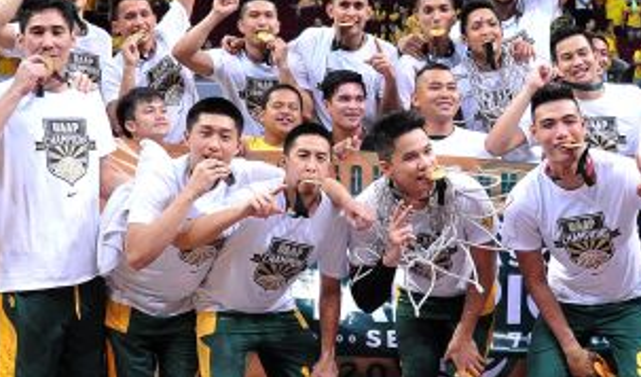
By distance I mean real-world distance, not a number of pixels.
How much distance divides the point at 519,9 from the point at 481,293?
2178 mm

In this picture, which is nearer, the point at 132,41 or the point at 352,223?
the point at 352,223

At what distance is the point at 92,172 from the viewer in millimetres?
5211

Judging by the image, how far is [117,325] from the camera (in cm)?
529

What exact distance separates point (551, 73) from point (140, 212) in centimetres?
184

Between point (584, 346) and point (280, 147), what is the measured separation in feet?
5.31

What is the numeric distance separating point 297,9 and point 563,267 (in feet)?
58.7

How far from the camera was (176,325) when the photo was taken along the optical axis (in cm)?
528

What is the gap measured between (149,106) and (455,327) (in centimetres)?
161

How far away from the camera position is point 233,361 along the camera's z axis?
517cm

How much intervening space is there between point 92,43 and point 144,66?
1.03 feet

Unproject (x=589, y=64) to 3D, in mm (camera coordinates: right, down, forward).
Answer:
(1243, -574, 5861)

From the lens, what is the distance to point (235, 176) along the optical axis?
5.33 meters

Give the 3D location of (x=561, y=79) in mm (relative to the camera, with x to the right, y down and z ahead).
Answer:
(1136, -515, 5979)

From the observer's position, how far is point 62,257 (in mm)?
5073

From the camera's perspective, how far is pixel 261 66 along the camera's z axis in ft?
22.2

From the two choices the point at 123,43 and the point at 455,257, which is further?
the point at 123,43

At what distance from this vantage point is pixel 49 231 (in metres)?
5.09

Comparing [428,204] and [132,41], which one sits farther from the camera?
[132,41]

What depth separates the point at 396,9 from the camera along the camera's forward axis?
23275 mm

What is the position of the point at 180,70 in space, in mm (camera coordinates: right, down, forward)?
(-740, -625, 6936)
